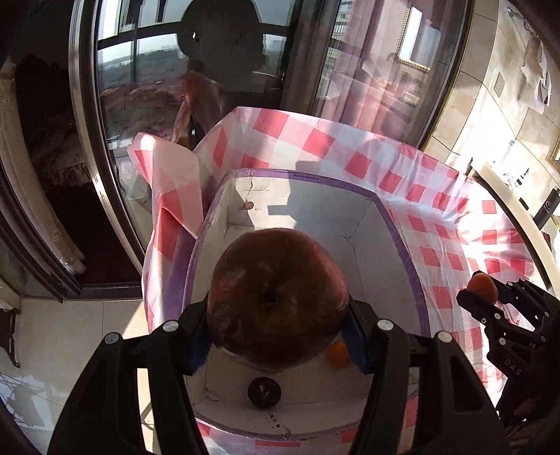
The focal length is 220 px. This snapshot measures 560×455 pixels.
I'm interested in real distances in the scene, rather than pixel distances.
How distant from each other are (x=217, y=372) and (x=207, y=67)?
2.516ft

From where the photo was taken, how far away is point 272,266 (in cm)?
7.5

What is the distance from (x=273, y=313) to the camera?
6.9 cm

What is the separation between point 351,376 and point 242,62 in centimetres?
73.8

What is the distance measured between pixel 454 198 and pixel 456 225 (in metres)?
0.089

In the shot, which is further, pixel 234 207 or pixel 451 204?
pixel 451 204

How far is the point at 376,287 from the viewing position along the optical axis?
30.9 cm

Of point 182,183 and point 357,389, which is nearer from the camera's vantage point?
point 182,183

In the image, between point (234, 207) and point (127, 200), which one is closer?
point (234, 207)

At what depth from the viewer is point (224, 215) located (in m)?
0.331

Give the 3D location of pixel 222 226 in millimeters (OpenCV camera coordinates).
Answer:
(-86, -7, 320)

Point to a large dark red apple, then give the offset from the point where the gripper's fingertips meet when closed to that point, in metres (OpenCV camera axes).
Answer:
(278,294), offset (0.000, -0.013, -0.059)

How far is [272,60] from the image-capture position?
1.382ft

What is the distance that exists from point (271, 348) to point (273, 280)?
2.5cm

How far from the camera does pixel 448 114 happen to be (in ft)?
1.626

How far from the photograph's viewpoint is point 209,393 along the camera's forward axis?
20.2 centimetres

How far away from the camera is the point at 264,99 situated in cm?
49.7

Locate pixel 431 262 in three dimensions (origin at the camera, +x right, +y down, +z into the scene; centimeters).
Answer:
(36.0, 7.3, 41.8)
